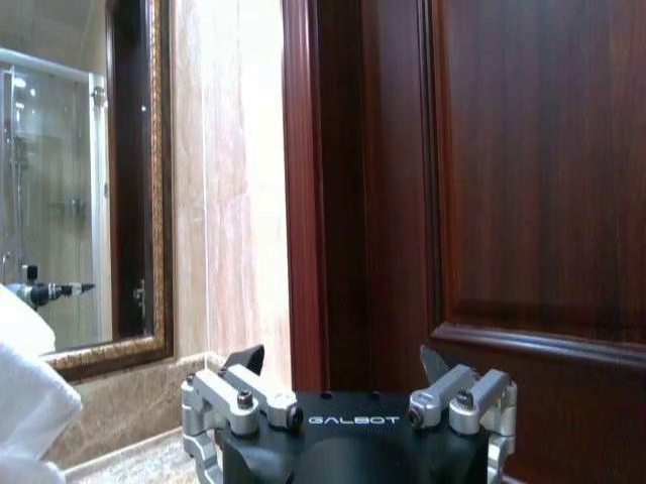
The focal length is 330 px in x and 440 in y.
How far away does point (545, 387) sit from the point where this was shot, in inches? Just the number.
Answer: 14.1
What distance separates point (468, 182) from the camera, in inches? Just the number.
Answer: 16.7
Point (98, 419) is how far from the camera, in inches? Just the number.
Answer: 25.3
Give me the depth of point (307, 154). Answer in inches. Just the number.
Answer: 19.7
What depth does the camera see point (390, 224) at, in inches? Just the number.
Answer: 20.3
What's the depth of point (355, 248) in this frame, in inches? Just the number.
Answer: 21.1
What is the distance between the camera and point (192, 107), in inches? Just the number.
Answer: 31.9
